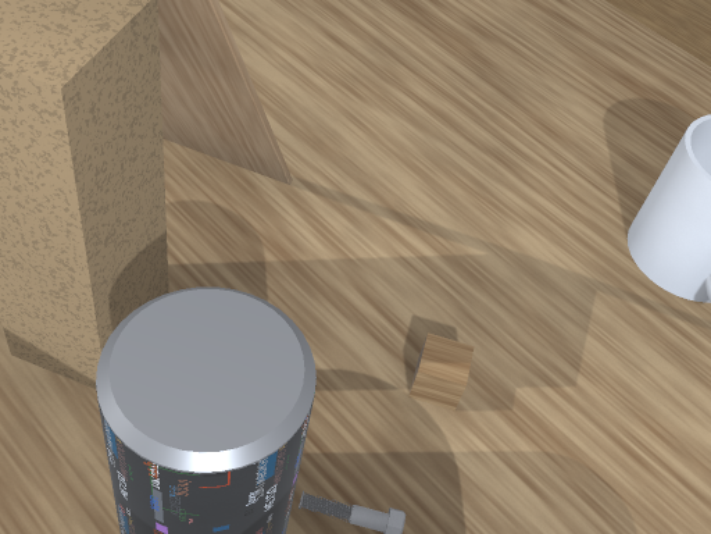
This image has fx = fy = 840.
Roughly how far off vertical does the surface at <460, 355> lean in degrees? 90
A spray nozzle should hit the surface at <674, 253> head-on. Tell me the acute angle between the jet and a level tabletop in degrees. 0
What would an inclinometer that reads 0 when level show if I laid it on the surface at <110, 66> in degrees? 90
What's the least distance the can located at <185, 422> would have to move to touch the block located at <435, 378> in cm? 7.9
